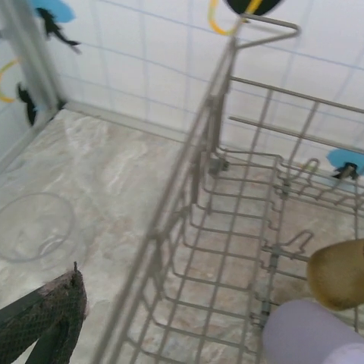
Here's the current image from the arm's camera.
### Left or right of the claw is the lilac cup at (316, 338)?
right

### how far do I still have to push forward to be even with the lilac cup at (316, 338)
0.08 m

